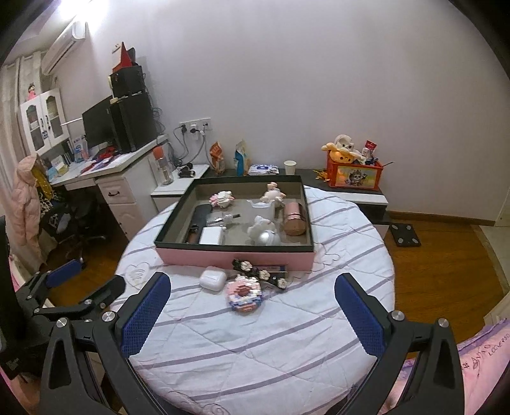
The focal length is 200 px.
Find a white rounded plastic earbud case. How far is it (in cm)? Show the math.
Pixel: (213, 279)
Edges: (208, 290), (217, 267)
Span in pixels = sqrt((217 - 208)^2 + (290 - 267)^2) = 25 px
True span ≈ 4.0 cm
Distance = focal length * true span / span in pixels = 200 * 4.0 / 25 = 32.0 cm
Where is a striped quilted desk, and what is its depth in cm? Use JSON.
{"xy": [287, 335], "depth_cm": 23.2}
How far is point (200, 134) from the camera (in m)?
1.25
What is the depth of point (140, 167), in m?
1.06
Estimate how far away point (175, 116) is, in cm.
119.4
